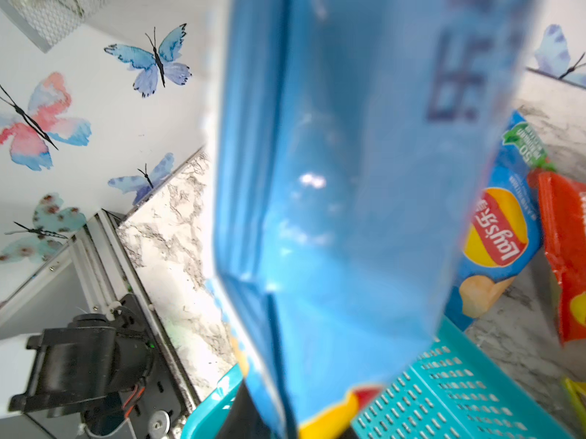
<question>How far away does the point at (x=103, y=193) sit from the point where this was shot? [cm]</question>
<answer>48.4 centimetres</answer>
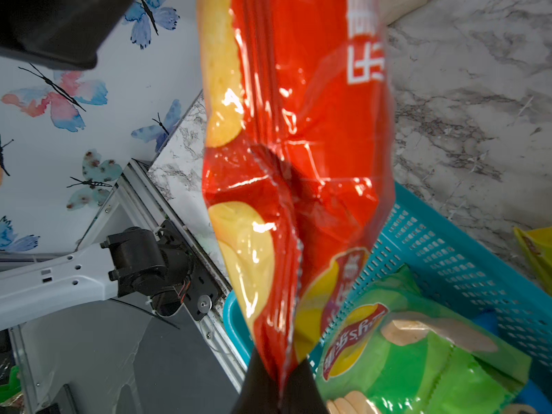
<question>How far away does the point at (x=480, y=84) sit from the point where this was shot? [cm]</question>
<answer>33.8 centimetres</answer>
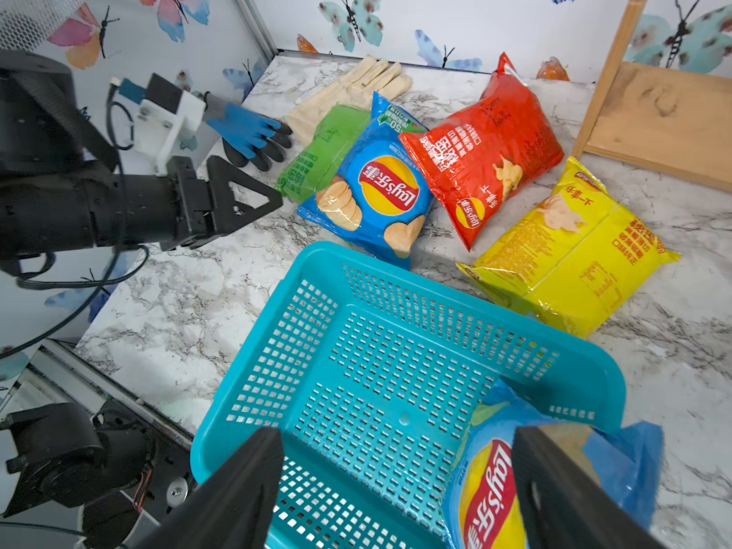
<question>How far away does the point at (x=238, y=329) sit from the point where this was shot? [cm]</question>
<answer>49.0 centimetres</answer>
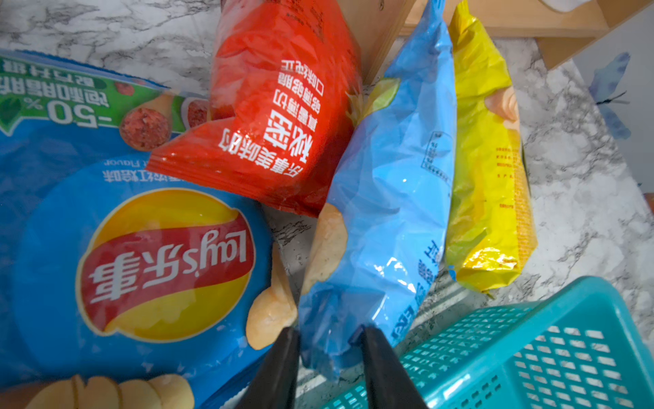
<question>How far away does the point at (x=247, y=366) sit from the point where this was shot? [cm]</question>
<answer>14.8 centimetres</answer>
